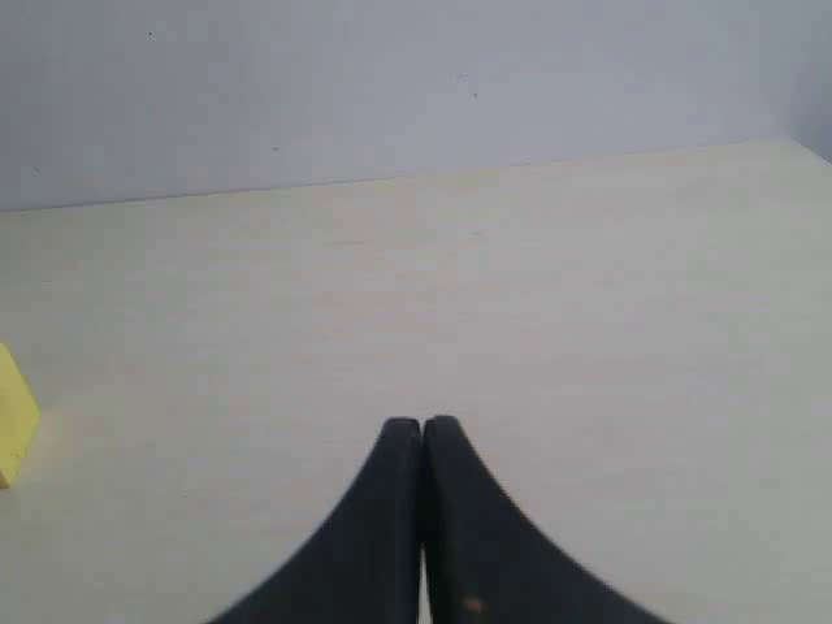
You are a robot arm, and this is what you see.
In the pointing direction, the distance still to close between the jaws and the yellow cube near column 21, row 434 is 0.235 m.
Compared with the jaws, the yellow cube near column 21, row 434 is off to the left.
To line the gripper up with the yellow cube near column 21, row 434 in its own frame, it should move 0.235 m to the left and 0.146 m down.
